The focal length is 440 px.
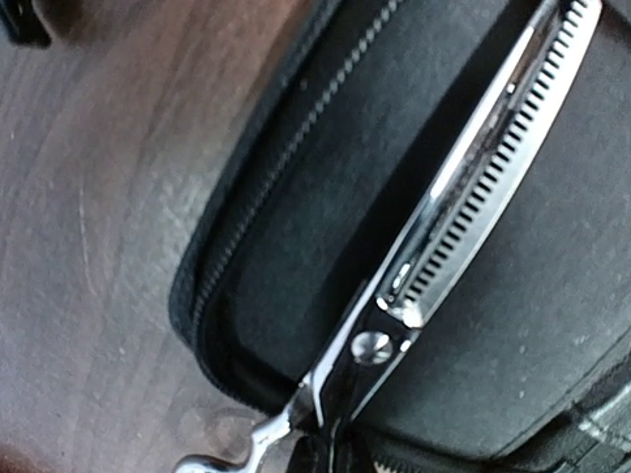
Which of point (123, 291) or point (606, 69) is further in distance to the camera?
point (123, 291)

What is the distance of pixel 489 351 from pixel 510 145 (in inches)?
1.71

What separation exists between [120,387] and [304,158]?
0.09 m

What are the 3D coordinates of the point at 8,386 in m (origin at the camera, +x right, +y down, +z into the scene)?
(-0.111, 0.054, 0.126)

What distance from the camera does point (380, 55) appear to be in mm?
66

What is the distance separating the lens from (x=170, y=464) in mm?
125

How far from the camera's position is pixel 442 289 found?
0.08m

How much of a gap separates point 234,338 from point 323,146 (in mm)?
46

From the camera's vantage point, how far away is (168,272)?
0.305ft

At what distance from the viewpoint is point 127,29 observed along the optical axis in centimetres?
7.2

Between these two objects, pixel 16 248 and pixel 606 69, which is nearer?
pixel 606 69

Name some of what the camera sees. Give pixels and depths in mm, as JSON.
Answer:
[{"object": "case", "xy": [275, 243], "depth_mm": 82}, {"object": "scissors", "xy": [471, 177], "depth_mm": 70}]

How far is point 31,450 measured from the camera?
0.14 metres

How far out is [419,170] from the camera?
7.3 centimetres

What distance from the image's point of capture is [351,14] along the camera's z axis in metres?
0.06

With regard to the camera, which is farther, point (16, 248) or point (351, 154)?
point (16, 248)

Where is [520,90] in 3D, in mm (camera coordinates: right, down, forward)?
(33, -24, 64)

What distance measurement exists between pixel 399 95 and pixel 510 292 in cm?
4.3
